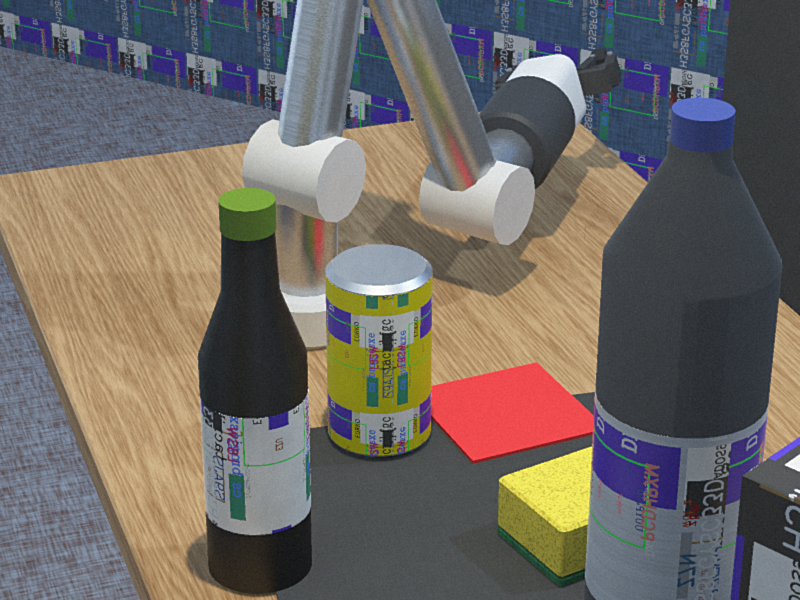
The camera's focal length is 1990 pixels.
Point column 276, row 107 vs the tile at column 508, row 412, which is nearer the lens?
the tile at column 508, row 412
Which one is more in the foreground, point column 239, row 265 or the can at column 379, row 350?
Point column 239, row 265 is in front.
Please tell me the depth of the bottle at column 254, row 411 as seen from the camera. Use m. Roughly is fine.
The depth is 1.1 meters.
